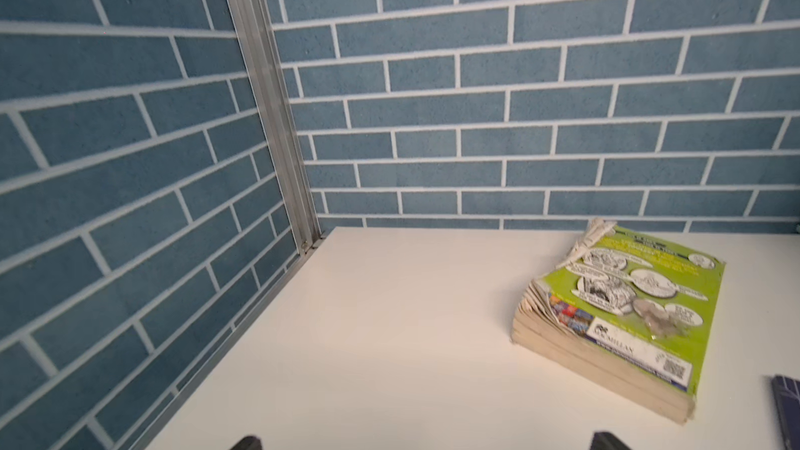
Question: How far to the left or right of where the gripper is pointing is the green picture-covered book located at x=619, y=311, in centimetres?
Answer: Right 15.8 centimetres

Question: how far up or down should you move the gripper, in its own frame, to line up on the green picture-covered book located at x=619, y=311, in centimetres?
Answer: Down 7.9 centimetres

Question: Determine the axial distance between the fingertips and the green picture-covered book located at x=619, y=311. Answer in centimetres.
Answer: ~16.1 centimetres

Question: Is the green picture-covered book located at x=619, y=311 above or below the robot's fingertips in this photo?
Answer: Above

